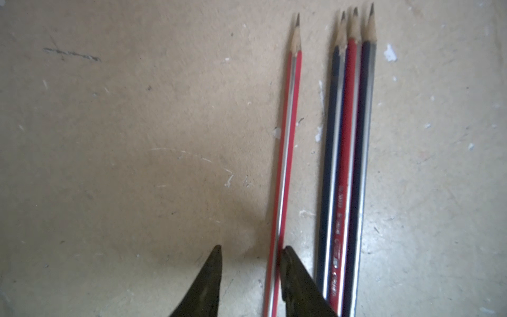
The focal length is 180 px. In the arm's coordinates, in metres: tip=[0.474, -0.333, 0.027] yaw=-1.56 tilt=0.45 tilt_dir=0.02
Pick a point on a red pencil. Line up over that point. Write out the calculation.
Red pencil: pixel (349, 115)
Spot straight below the gripper: (252, 249)
Offset right in the image ≈ 0.052 m
Offset up in the image ≈ 0.070 m
Image right, in the arm's axes = (cos(yaw), sin(yaw)) = (cos(-1.56), sin(-1.56)) = (0.011, -1.000)
Image up, in the arm's axes = (-sin(yaw), cos(yaw)) = (1.000, 0.011)
Move = offset right * image right + offset up * image up = 0.052 * (0.011, -1.000) + 0.070 * (1.000, 0.011) = (0.071, -0.051) m
Goal = tip + move = (0.474, -0.333) + (0.071, -0.051) = (0.545, -0.384) m
Distance to move = sqrt(0.071^2 + (-0.051)^2) = 0.087 m
Lined up before the move (within 0.02 m)? 0.087 >= 0.02, so no
